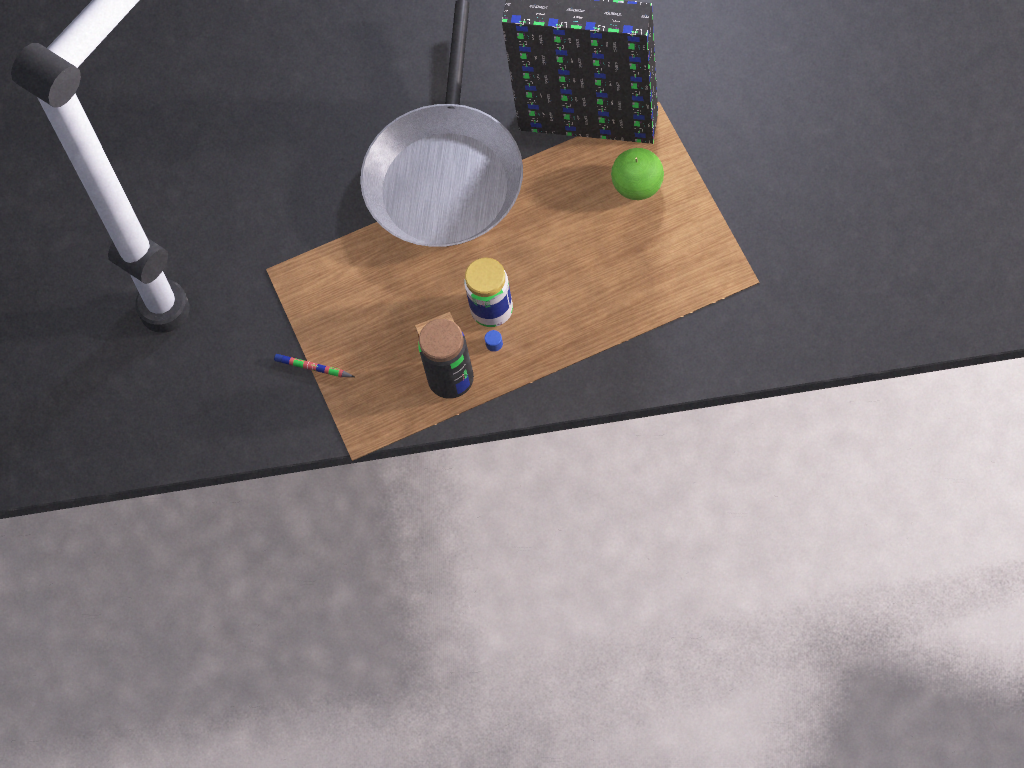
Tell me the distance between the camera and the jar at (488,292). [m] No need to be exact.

The depth is 3.3 m.

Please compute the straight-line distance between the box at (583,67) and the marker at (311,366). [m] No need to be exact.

Just about 0.6 m.

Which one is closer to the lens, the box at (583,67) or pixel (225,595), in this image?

I'd say the box at (583,67).

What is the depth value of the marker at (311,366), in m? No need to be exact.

About 3.4 m.

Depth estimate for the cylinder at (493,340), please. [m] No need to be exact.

3.4 m.

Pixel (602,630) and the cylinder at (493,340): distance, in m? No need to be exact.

About 0.9 m, straight-line.

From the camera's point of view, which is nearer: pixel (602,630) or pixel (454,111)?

Closer: pixel (454,111)

